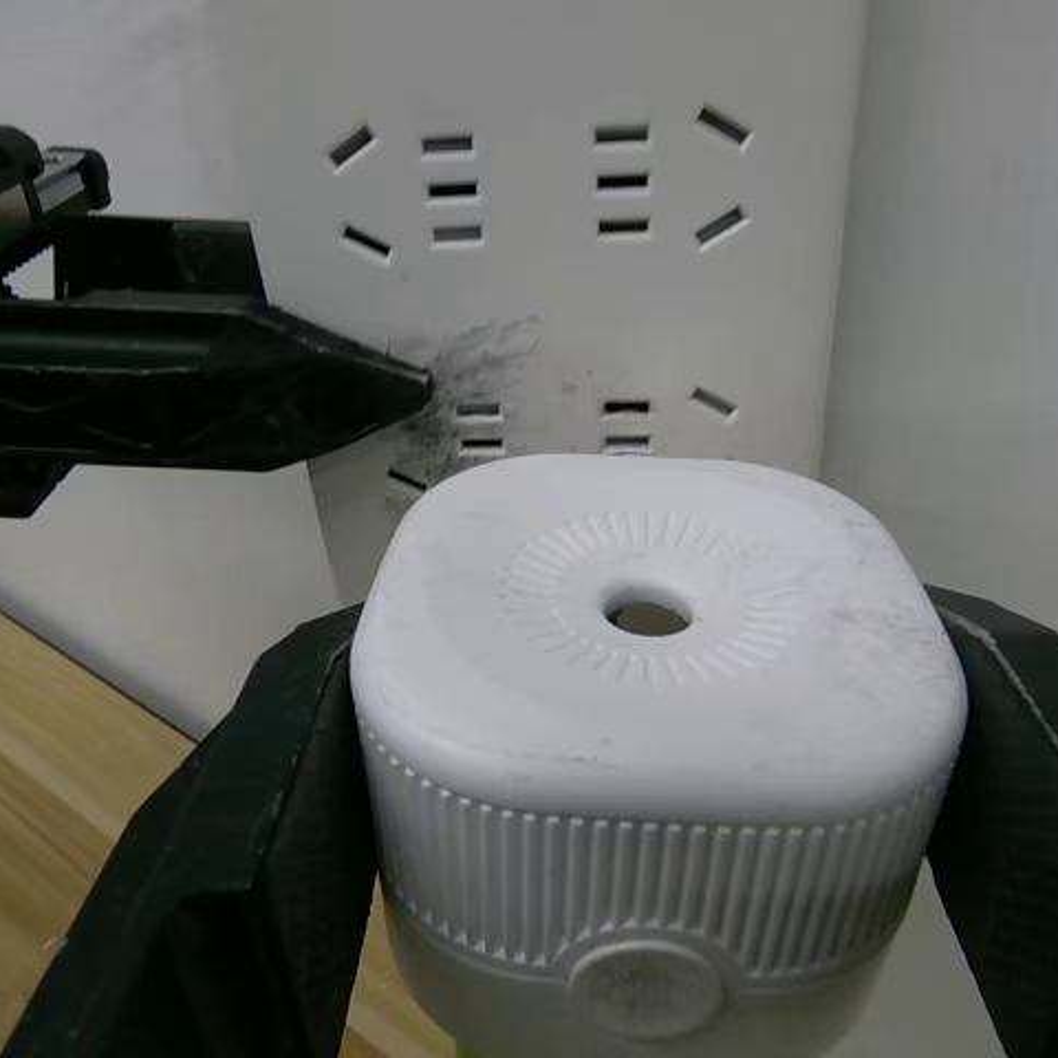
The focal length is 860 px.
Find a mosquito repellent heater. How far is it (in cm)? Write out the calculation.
Position in the image: (655, 706)
Endpoints: (362, 748), (959, 748)
Size in pixels = 959 − 362 = 597 px
Actual size ≈ 4.9 cm
Depth = focal length × actual size / size in pixels = 860 × 4.9 / 597 = 7.1 cm
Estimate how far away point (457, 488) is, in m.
0.102
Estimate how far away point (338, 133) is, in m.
0.132
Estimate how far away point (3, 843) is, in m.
0.382
